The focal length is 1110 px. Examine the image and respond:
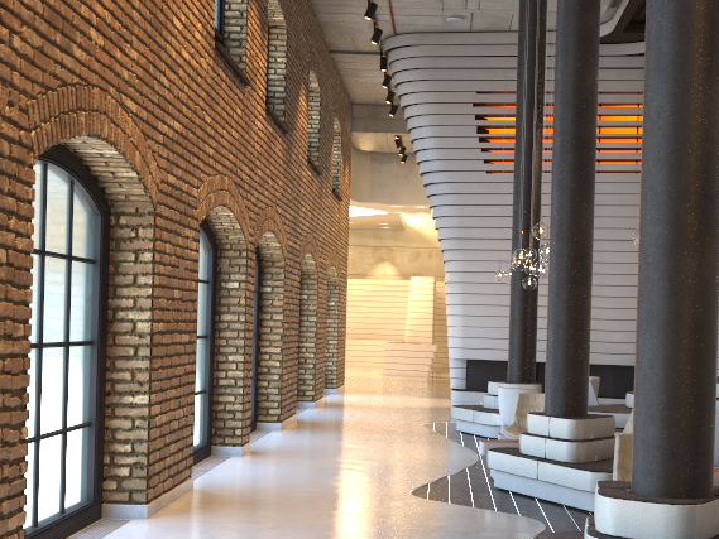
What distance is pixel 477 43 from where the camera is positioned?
17874 mm

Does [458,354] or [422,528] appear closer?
[422,528]

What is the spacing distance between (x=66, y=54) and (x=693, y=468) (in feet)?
13.1

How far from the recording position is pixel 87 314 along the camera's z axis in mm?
7884

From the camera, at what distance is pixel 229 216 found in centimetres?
1127

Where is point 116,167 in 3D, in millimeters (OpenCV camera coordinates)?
(-1599, -671, 7602)

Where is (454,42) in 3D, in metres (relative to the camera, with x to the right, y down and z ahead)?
(1.52, -3.62, 17.97)

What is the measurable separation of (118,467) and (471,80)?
11.5 metres

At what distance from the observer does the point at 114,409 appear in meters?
8.11

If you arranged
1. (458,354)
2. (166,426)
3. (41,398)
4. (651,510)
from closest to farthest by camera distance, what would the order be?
(651,510) < (41,398) < (166,426) < (458,354)

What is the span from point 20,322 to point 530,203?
9.89 m

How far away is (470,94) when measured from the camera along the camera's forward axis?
18.0 metres

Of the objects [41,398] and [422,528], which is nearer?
[41,398]

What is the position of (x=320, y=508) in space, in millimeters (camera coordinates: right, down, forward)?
(-304, 1858, 8625)

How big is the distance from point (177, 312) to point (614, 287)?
10.1 meters

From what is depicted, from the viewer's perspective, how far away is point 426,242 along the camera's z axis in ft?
127

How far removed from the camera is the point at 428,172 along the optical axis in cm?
1849

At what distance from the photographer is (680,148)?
4.93 metres

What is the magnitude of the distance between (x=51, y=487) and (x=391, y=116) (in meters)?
17.9

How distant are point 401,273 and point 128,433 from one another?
1217 inches

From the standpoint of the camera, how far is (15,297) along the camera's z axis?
5565mm

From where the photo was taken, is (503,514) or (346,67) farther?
(346,67)

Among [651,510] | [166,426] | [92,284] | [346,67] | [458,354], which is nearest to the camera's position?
[651,510]
